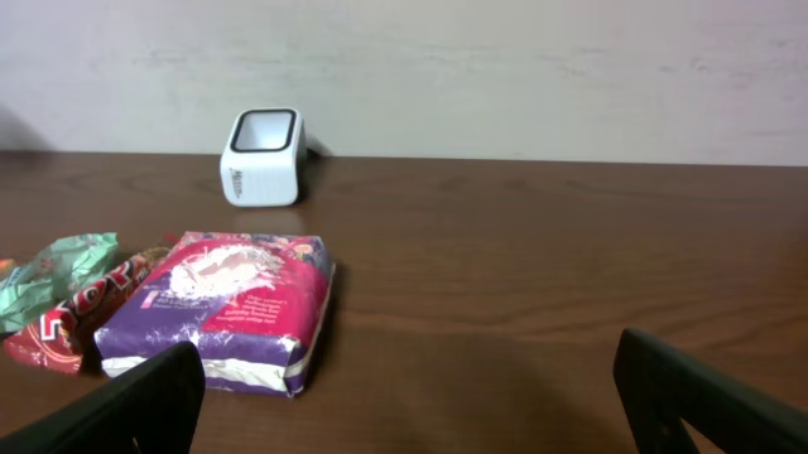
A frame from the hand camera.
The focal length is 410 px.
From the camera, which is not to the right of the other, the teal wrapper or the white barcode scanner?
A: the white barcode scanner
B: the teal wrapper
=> B
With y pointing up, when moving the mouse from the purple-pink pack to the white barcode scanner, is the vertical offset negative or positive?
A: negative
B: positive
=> B
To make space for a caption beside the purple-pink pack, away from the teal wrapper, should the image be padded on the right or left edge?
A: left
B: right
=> B
